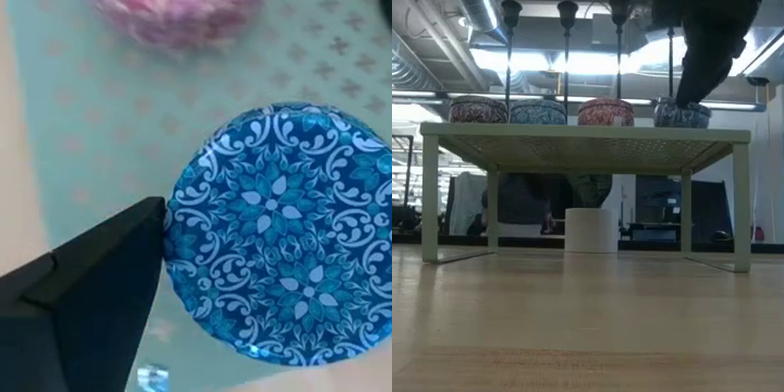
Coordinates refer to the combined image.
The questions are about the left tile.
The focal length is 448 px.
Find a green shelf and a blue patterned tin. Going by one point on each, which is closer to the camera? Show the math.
Green shelf: at (80, 165), depth ≈ 14.1 cm
Blue patterned tin: at (297, 231), depth ≈ 9.7 cm
Compare the depths: 9.7 < 14.1
Closer to the camera: blue patterned tin
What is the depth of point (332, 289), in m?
0.098
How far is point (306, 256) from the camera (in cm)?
9.7
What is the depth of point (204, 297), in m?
0.100
